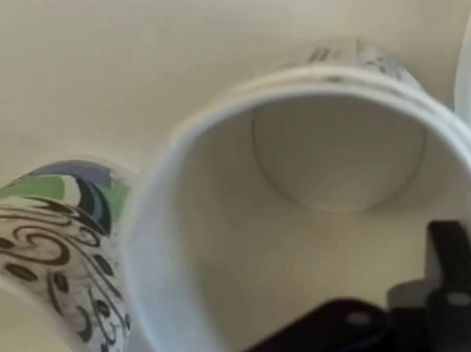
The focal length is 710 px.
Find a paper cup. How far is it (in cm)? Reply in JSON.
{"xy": [299, 181], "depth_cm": 25.7}
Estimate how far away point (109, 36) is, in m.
0.262
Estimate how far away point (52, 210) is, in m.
0.223
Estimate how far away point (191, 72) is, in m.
0.266
